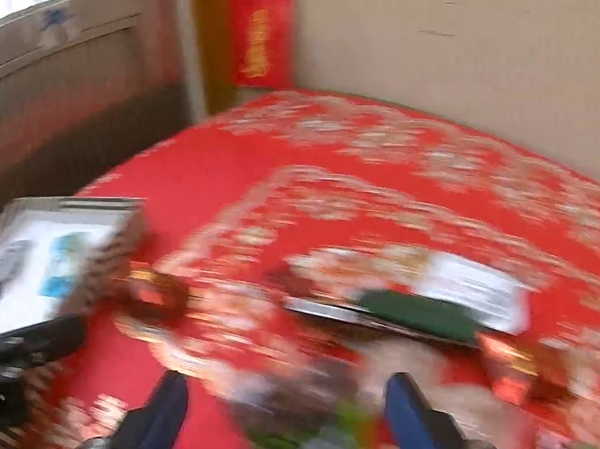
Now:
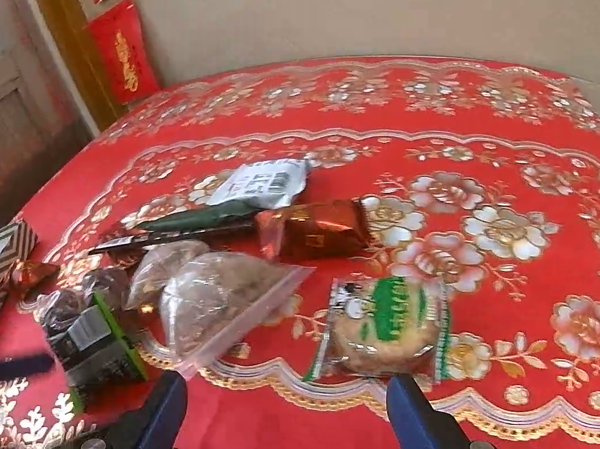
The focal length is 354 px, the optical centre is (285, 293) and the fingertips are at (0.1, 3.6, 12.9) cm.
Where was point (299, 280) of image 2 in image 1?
[521, 425]
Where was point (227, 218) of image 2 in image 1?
[464, 335]
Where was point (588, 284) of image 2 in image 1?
out of view
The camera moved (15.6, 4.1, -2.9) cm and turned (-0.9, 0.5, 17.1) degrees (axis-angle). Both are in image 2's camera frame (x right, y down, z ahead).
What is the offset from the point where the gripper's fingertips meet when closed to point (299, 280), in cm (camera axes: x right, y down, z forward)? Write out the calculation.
In image 1: (521, 425)
Lens distortion: too large to triangulate
Estimated depth ≈ 21.1 cm
Right of the camera = (x − centre x) × depth / focal length = (299 − 285) × 21.1 / 354 = 0.8 cm
Down from the camera = (y − centre y) × depth / focal length = (280 − 293) × 21.1 / 354 = -0.8 cm
Offset = (right, down, depth) − fingertips = (0.8, -0.8, 21.1) − (0.1, 3.6, 12.9) = (0.7, -4.4, 8.2) cm
Would closing now pinch that exact spot? no
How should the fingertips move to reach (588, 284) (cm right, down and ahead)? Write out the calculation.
In image 1: out of view, so can't triangulate
Estimated depth ≈ 16.2 cm
Right of the camera ≈ 19.0 cm
Down from the camera ≈ -0.6 cm
Offset = (right, down, depth) − fingertips = (19.0, -0.6, 16.2) − (0.1, 3.6, 12.9) = (18.9, -4.2, 3.3) cm
Would closing now pinch that exact spot? no
